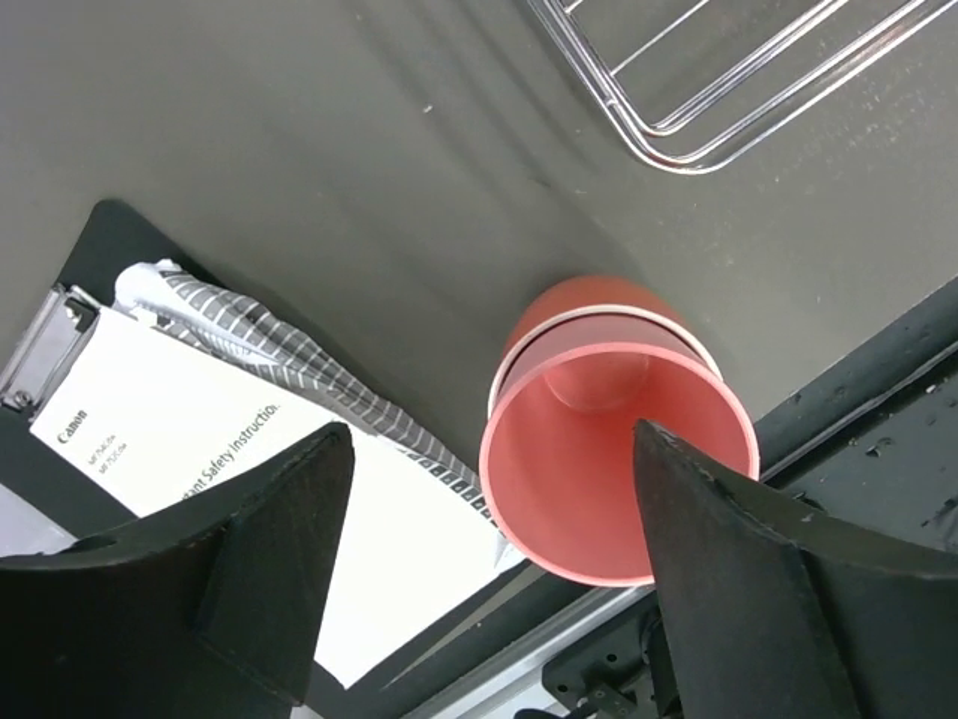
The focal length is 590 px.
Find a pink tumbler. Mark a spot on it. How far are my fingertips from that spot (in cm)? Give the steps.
Where the fingertips would meet: at (490, 436), depth: about 14.9 cm
Pink tumbler: at (615, 480), depth: about 22.7 cm
Ahead = object depth - fingertip depth = 22.7 - 14.9 = 7.8 cm
Right of the fingertips: about 4.9 cm
Down from the fingertips: about 2.7 cm
Distance = sqrt(ahead^2 + right^2 + down^2) = sqrt(7.8^2 + 4.9^2 + 2.7^2) = 9.6 cm
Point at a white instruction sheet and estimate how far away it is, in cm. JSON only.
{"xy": [196, 465], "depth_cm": 34.3}
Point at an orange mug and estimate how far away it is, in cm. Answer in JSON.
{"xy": [584, 300], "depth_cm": 20.8}
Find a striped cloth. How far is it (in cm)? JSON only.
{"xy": [255, 337], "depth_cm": 27.9}
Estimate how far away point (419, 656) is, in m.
0.39
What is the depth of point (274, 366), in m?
0.29
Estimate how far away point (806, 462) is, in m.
0.31
